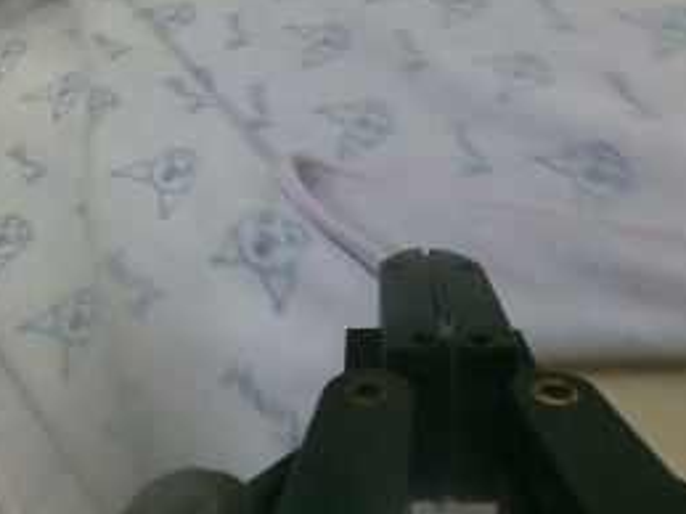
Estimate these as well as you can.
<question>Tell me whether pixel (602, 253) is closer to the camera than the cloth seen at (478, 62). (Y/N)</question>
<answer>Y</answer>
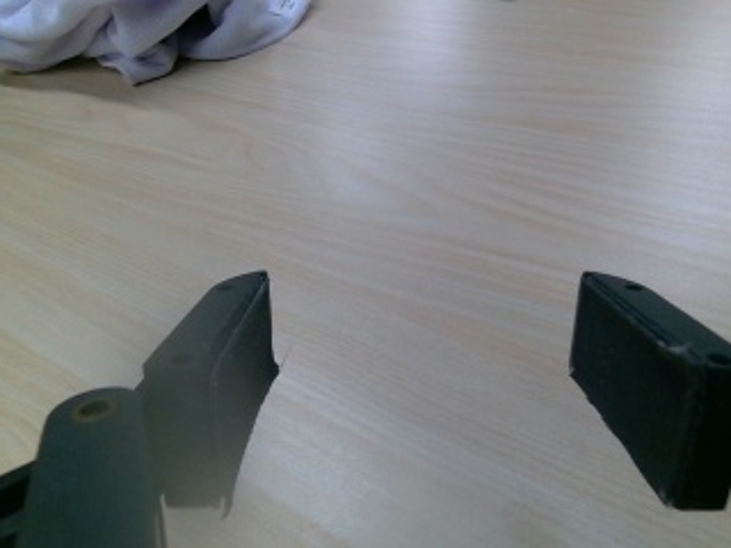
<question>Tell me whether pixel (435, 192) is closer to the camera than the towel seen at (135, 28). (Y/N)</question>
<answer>Y</answer>
